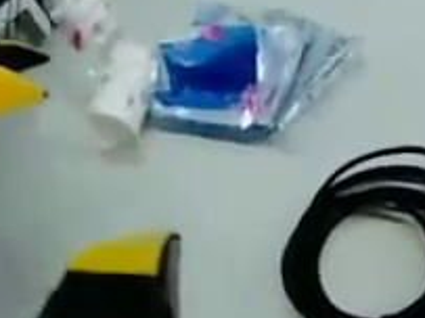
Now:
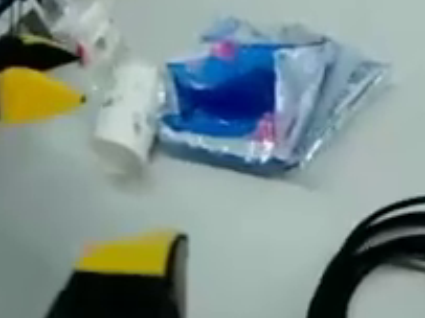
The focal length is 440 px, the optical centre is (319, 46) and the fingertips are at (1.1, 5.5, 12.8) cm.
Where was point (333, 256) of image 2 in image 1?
[306, 209]
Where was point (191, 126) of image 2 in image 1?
[180, 100]
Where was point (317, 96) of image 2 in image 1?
[296, 70]
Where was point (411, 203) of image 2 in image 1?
[378, 156]
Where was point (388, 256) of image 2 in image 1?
[358, 206]
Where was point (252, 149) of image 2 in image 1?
[235, 117]
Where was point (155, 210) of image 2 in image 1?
[146, 180]
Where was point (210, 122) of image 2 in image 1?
[197, 95]
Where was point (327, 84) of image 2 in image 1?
[306, 60]
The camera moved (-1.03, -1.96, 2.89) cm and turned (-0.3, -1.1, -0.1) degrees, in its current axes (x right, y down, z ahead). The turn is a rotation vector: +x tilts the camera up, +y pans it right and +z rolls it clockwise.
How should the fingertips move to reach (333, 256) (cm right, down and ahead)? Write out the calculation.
Match in image 1: (306, 209)
Lens distortion: too large to triangulate
Depth by eye ≈ 22.4 cm
Right of the camera ≈ 0.8 cm
Down from the camera ≈ 11.6 cm
Offset = (right, down, depth) - fingertips = (0.8, 11.6, 22.4) - (1.1, 5.5, 12.8) = (-0.3, 6.1, 9.6) cm
Between the fingers? no
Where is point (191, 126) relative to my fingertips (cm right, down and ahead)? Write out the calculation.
Match in image 1: (180, 100)
Lens distortion: small
With the camera's turn undone = (180, 100) rotated by (0.3, 1.1, 0.1) degrees = (189, 97)
Parallax in y = 97 - 126 = -29 px
Pixels from centre = 97 - 46 = 51 px
Depth = (focal length × move down - pixels from centre × move ahead) / parallax = (440 × (-1.96) - 51 × 2.89) / (-29) = (-862.4 - 147.39) / (-29) = -1009.79 / (-29) = 34.8 cm
Right of the camera ≈ -10.6 cm
Down from the camera ≈ 6.6 cm
Offset = (right, down, depth) - fingertips = (-10.6, 6.6, 34.8) - (1.1, 5.5, 12.8) = (-11.7, 1.1, 22.0) cm
Between the fingers? no
